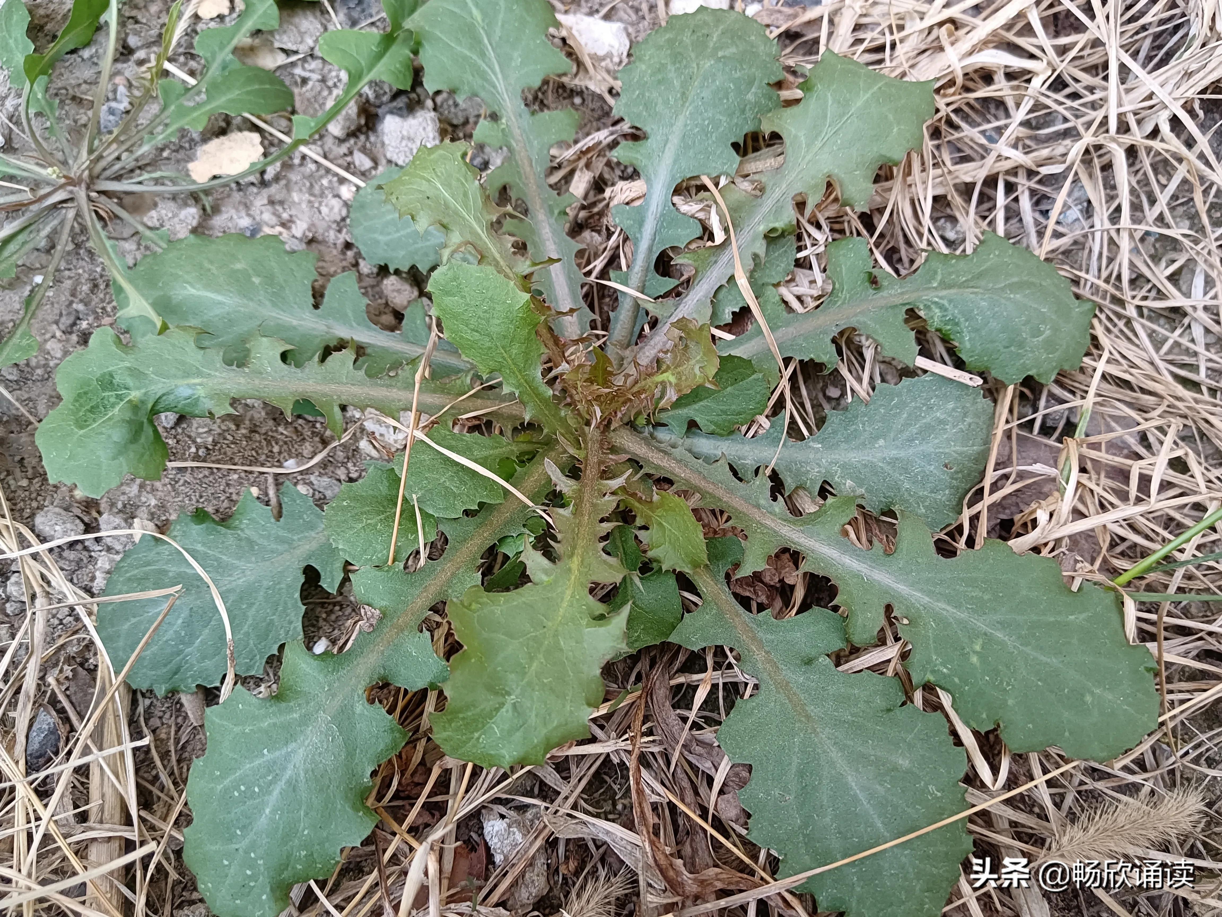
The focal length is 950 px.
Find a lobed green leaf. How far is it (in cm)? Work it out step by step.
Position in the image: (959, 615)
Edge pixels: (611, 435), (1154, 722)
Size in pixels = √((1154 − 611)² + (722 − 435)²) = 614 px
Actual size ≈ 14.5 cm
Depth = focal length × actual size ÷ size in pixels = 950 × 14.5 ÷ 614 = 22.4 cm
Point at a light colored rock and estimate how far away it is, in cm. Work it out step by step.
Position in the image: (226, 155)
Edge pixels: (188, 171), (262, 141)
Size in pixels = √((262 − 188)² + (171 − 141)²) = 80 px
Actual size ≈ 2.4 cm
Depth = focal length × actual size ÷ size in pixels = 950 × 2.4 ÷ 80 = 28.5 cm
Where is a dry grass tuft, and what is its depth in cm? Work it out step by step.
Position in the image: (1132, 827)
Edge pixels: (1044, 855), (1208, 806)
Size in pixels = √((1208 − 1044)² + (855 − 806)²) = 171 px
Actual size ≈ 4.0 cm
Depth = focal length × actual size ÷ size in pixels = 950 × 4.0 ÷ 171 = 22.2 cm
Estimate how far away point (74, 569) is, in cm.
25.1
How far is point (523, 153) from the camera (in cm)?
26.6
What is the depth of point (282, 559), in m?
0.243
